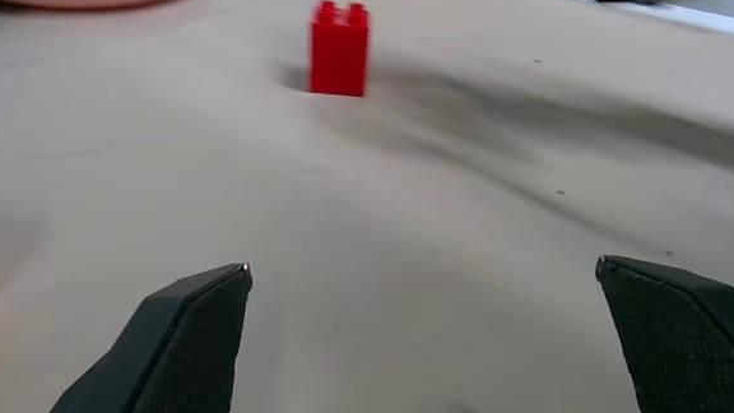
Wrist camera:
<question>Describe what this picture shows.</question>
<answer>Two dark gripper fingers reach in from the lower corners over a pale surface, with a small red studded block standing farther back and casting soft shadows.</answer>
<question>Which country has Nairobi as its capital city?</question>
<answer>Nairobi is the capital of Kenya.</answer>
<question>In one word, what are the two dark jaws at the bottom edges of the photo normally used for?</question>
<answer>Gripping</answer>
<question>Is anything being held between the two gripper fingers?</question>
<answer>No, the space between the gripper fingers is empty.</answer>
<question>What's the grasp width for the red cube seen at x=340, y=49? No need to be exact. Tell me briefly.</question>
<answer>Something like 3 cm.</answer>
